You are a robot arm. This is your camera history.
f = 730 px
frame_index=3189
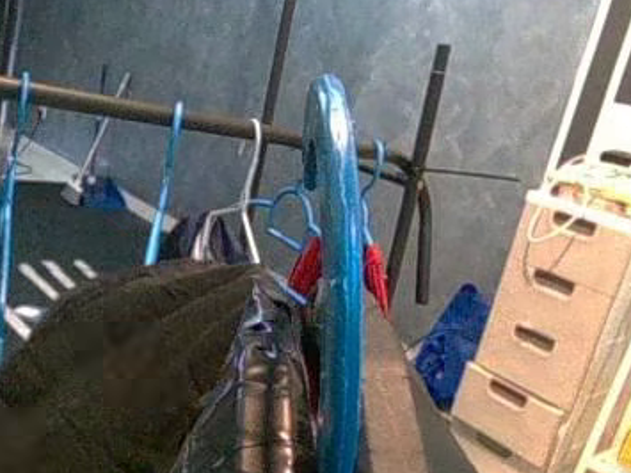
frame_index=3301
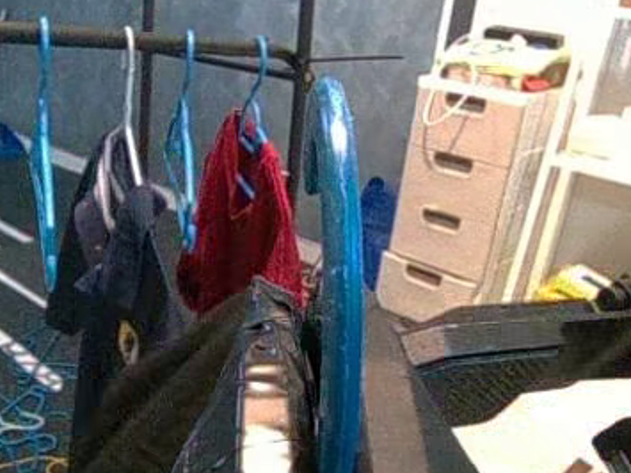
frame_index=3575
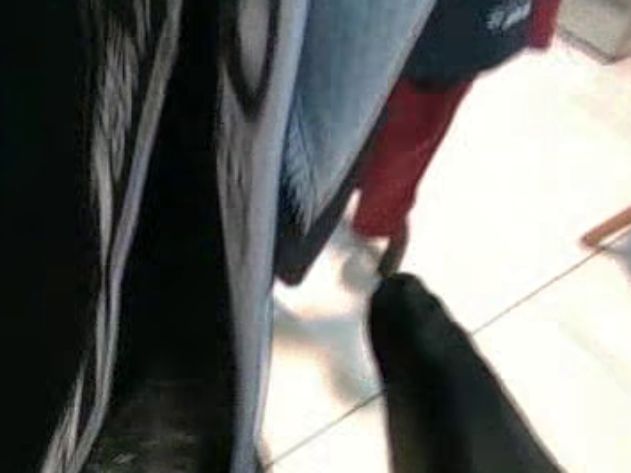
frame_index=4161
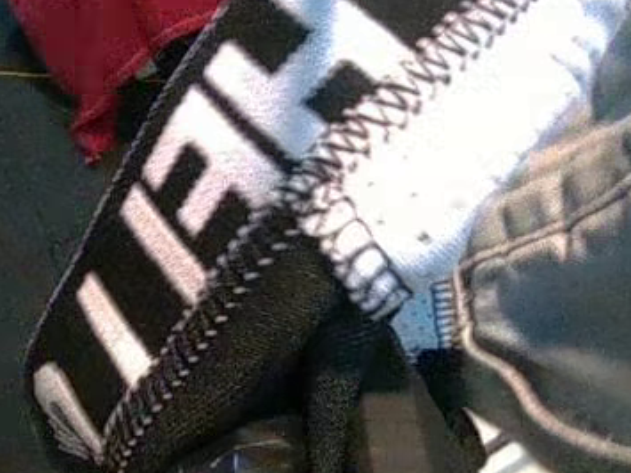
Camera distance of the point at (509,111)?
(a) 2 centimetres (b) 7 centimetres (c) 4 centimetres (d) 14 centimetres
b
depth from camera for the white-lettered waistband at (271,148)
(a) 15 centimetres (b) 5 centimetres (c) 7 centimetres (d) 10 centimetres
c
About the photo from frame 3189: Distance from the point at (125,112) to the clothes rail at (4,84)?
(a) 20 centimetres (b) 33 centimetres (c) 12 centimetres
c
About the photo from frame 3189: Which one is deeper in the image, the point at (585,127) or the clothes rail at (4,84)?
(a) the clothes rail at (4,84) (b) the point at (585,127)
b
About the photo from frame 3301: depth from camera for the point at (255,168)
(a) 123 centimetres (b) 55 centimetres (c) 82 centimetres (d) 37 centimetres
c
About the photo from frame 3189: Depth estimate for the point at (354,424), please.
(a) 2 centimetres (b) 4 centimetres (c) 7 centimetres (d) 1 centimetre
c
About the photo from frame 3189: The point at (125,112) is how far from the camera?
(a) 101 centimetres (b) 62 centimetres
b
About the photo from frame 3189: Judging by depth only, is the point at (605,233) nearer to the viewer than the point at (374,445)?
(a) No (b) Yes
a
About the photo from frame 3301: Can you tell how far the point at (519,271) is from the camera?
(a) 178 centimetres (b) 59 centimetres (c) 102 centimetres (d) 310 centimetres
a
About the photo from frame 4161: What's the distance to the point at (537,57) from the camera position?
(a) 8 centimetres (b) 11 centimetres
a
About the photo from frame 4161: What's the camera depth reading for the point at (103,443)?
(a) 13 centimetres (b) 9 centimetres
b
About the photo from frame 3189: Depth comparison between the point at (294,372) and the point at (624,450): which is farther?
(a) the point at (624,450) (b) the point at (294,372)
a
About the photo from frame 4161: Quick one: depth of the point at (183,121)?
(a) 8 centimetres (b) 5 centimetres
a
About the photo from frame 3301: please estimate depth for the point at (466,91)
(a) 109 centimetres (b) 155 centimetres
b
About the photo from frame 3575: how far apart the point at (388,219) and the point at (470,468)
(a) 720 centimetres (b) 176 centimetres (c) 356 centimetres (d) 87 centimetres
d
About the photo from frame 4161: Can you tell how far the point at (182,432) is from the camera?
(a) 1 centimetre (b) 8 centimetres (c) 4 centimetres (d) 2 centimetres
b
